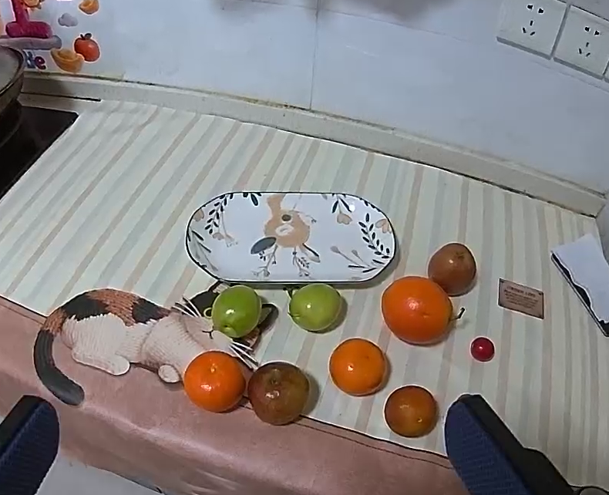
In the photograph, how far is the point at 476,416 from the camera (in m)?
0.103

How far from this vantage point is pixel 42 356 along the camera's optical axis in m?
0.493

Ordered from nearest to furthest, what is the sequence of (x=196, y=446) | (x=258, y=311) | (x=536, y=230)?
(x=196, y=446)
(x=258, y=311)
(x=536, y=230)

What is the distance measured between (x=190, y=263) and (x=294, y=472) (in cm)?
30.2

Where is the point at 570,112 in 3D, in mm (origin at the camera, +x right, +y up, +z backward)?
(423, 210, -636)

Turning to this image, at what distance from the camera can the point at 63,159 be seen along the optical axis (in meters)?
0.726

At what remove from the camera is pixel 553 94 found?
0.625 m

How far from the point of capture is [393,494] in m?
0.433

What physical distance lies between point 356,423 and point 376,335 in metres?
0.117

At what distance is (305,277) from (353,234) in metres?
0.107

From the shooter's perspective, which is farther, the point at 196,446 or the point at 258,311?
the point at 258,311

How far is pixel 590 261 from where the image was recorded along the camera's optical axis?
0.644m

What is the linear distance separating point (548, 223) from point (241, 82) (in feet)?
1.877

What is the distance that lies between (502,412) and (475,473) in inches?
18.51

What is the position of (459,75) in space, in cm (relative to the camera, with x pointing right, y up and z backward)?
(24.0, 25.8, -65.8)

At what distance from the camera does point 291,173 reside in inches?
28.99

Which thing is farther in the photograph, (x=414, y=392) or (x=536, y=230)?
(x=536, y=230)

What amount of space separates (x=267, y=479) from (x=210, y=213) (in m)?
0.360

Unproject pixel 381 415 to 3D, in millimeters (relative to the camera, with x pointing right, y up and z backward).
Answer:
(88, -184, -492)

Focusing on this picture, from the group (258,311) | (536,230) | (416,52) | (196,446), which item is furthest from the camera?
(536,230)

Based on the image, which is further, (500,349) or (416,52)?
(416,52)

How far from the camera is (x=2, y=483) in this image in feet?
0.244

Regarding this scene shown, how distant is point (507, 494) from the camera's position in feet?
0.273
